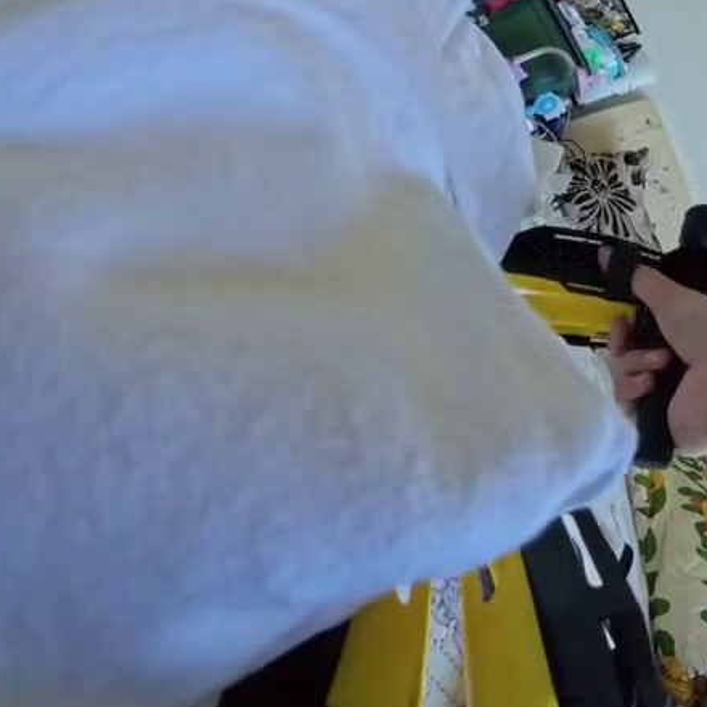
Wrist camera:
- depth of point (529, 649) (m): 0.06
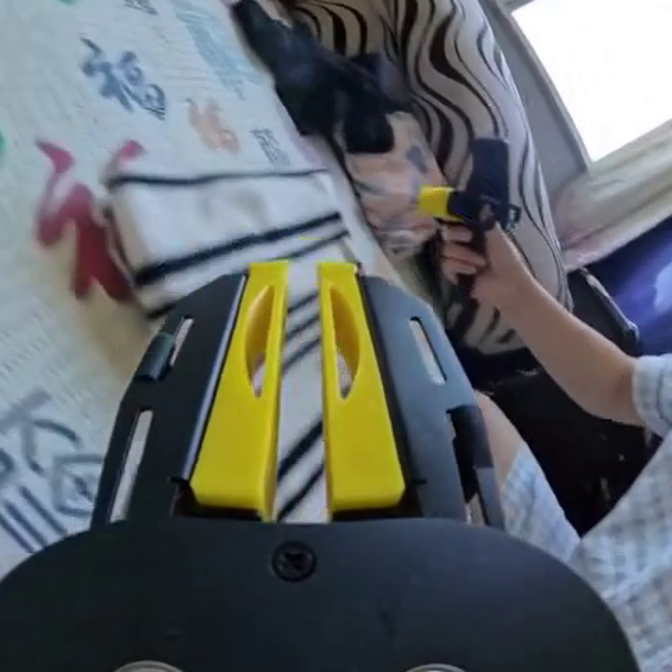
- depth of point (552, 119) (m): 1.05
